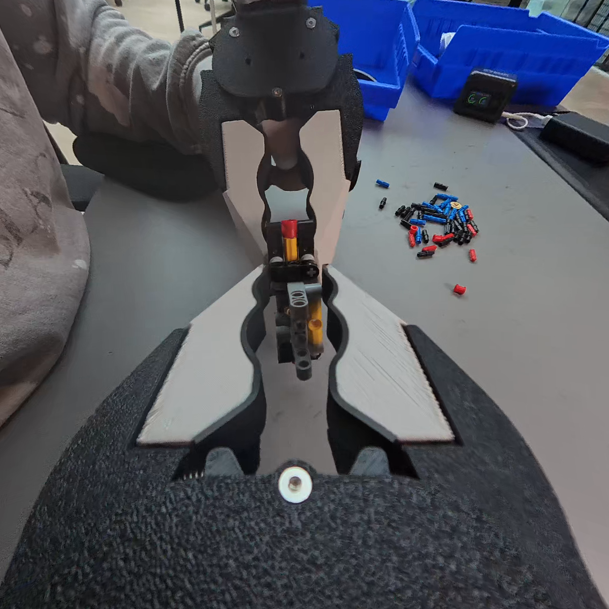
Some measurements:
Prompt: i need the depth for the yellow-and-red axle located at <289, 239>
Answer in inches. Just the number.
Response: 5.5

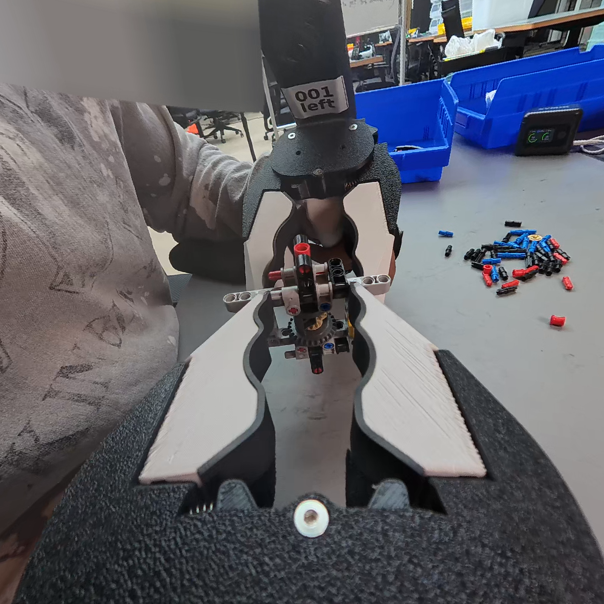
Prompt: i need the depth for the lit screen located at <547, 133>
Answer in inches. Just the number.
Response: 18.5

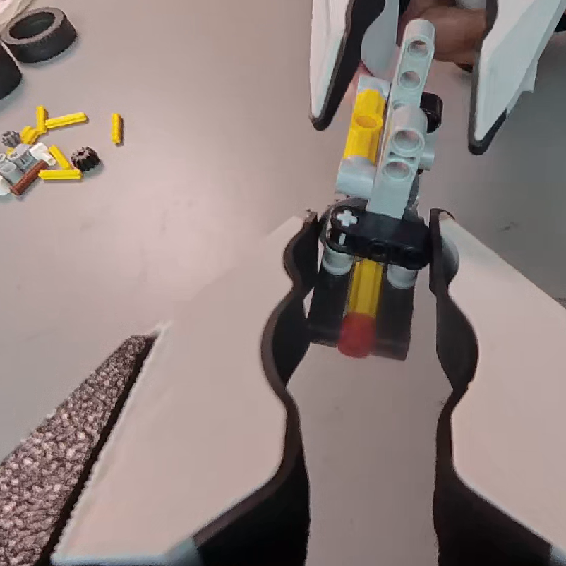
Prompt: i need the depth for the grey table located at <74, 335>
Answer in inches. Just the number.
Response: 10.6

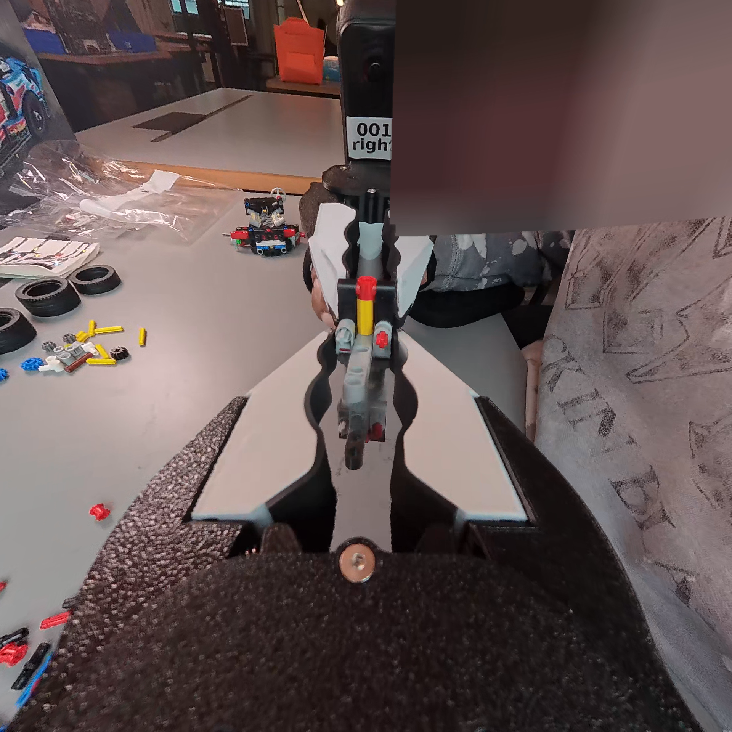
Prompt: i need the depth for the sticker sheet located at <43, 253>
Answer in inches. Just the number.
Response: 14.9

